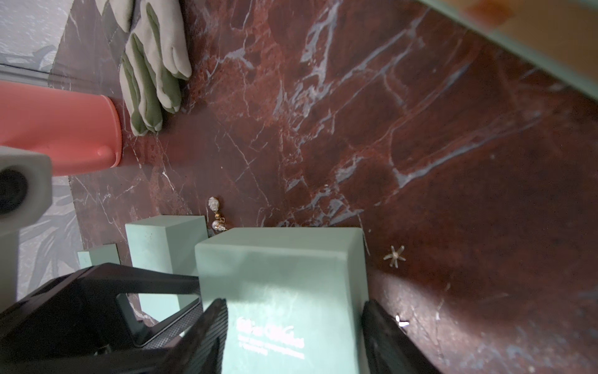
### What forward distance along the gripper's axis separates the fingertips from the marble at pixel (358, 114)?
4.9 centimeters.

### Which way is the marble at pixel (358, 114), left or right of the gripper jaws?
Right.

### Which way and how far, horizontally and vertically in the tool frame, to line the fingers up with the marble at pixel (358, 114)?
Right: 3.3 centimeters / up: 7.1 centimeters.

